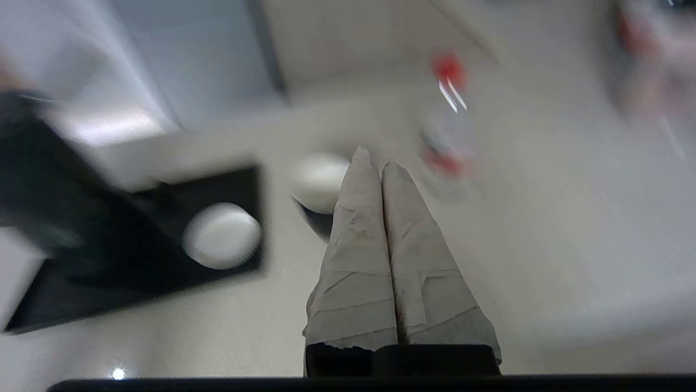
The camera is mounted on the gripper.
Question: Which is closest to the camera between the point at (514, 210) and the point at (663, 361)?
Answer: the point at (663, 361)

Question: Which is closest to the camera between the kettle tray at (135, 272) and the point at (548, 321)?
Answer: the point at (548, 321)

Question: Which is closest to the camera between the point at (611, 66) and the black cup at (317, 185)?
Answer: the black cup at (317, 185)

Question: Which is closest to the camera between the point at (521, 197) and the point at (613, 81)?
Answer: the point at (521, 197)

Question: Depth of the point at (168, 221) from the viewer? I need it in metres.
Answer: 0.571 m

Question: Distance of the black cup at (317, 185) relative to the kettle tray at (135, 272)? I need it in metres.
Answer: 0.299 m

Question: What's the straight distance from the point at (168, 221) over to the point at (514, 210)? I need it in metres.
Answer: 0.538 m

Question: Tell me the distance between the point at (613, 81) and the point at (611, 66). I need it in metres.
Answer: 0.054 m

